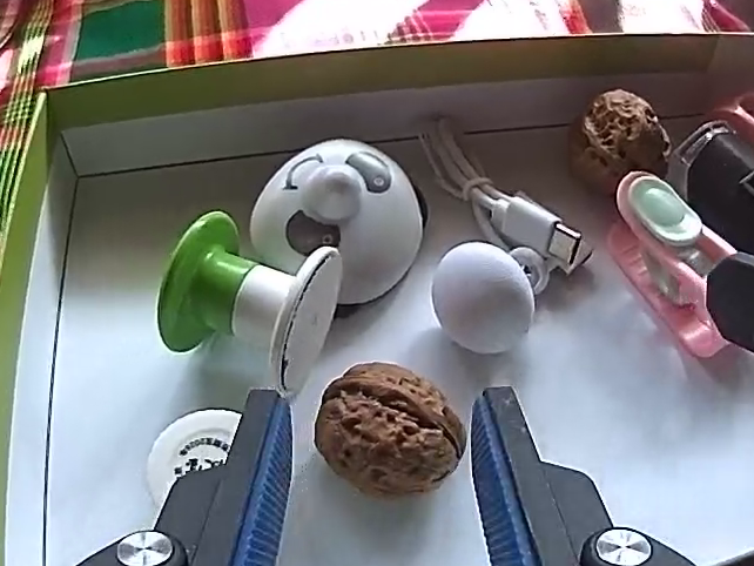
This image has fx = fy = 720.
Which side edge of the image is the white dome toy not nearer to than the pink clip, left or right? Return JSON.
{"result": "right"}
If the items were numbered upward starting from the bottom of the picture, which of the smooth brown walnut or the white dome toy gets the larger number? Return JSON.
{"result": "the white dome toy"}
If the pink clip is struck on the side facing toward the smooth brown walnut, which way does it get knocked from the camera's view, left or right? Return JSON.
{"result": "right"}
